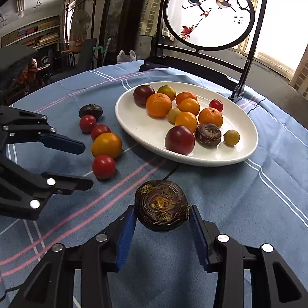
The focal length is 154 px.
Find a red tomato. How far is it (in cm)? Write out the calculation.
Pixel: (103, 167)
Edges: (104, 155), (104, 180)
Size in pixels = 180 - 155 = 25 px
Real size ~ 2.8 cm
Depth = focal length * real size / size in pixels = 154 * 2.8 / 25 = 17.2 cm
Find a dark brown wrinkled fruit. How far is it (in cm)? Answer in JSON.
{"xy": [162, 205], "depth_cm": 11.1}
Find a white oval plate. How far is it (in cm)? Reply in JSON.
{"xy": [147, 132], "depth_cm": 23.3}
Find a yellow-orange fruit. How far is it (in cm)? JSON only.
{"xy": [106, 144], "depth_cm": 17.6}
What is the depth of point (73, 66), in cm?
228.3
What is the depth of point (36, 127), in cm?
12.2
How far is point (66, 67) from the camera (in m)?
2.423
